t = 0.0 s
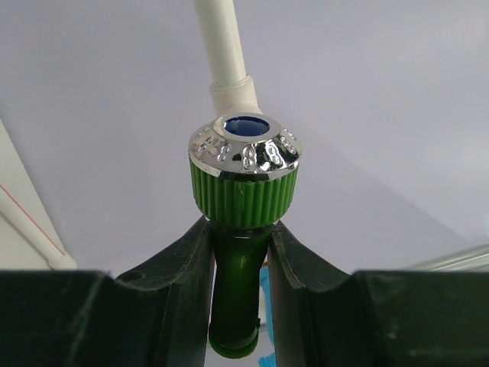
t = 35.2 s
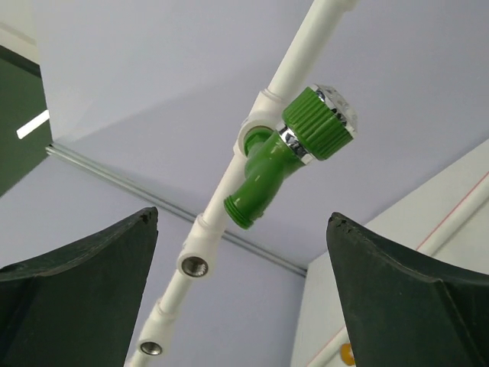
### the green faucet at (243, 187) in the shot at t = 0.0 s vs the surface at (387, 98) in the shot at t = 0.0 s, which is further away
The surface at (387, 98) in the shot at t = 0.0 s.

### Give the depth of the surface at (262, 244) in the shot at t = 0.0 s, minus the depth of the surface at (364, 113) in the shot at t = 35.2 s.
-18.3 in.

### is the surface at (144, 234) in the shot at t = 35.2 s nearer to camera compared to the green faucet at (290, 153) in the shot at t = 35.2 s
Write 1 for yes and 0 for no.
1

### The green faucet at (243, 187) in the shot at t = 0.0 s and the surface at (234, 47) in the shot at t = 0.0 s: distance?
Roughly 6.8 in.

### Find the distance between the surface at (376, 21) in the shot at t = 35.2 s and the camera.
Roughly 18.3 in.

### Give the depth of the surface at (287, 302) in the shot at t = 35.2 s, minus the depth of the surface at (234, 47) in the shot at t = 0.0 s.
28.7 in.

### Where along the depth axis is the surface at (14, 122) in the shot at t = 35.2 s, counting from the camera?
Roughly 83.4 in.

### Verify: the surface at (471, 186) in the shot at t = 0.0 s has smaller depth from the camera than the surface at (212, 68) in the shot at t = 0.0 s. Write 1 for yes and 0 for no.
0

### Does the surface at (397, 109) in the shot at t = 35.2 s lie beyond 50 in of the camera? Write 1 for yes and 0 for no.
0

